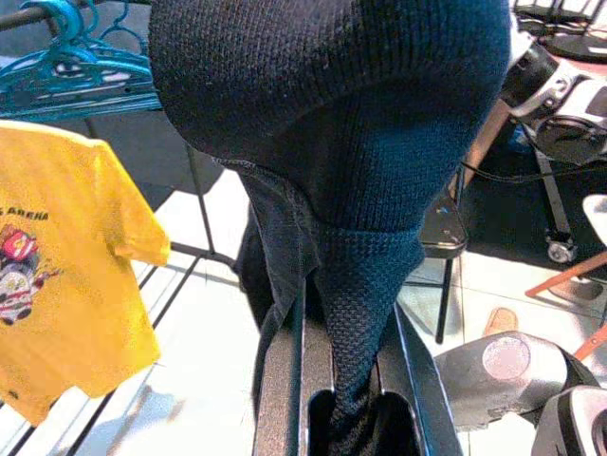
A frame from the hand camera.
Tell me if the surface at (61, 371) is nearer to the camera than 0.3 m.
nope
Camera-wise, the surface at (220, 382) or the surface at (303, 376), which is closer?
the surface at (303, 376)
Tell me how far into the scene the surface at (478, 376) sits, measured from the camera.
around 0.39 m
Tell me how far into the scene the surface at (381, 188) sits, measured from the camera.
around 0.07 m
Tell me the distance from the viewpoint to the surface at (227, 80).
around 0.07 m
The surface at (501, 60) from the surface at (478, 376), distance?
around 0.40 m
